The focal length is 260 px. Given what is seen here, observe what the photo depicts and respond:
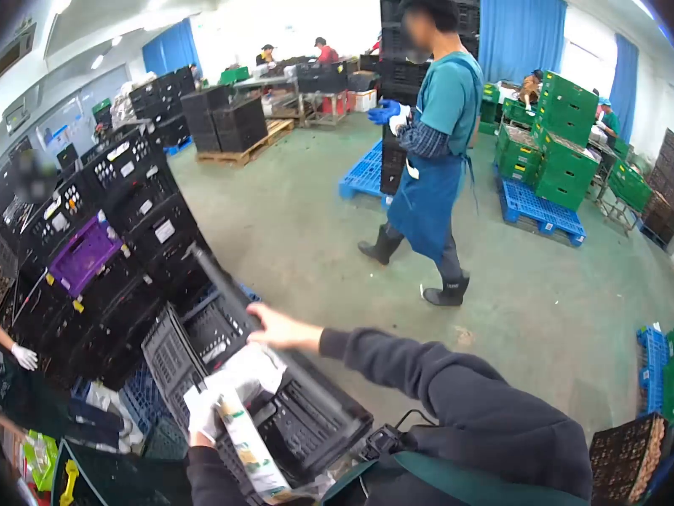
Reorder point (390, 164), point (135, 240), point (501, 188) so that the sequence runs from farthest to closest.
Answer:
point (501, 188), point (390, 164), point (135, 240)

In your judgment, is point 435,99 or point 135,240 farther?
point 135,240

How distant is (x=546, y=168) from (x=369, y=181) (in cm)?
160.1

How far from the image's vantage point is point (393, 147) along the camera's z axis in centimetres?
167.8

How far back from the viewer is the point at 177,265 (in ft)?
3.970

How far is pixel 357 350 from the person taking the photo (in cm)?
37.4

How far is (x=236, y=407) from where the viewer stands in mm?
423

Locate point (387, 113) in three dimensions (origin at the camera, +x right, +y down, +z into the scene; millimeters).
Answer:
(225, -625, 1022)

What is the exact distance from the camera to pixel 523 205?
1.717 metres

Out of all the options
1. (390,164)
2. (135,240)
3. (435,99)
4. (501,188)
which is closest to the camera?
(435,99)

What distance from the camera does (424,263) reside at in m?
1.695

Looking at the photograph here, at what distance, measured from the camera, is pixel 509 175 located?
1.875 meters

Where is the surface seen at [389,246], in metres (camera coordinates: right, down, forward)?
(0.318, -0.039, 1.544)

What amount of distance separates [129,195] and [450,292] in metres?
1.694

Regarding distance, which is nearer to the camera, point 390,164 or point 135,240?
point 135,240

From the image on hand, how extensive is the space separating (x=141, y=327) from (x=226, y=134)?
212.9 cm

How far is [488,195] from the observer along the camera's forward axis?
2030mm

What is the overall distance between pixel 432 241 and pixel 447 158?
40.7 centimetres

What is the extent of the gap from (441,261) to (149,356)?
1.241 metres

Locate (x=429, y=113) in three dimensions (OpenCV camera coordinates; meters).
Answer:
(0.282, -0.426, 0.673)

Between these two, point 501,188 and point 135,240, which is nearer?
point 135,240

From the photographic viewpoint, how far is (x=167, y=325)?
0.585 m

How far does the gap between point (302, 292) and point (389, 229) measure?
662 mm
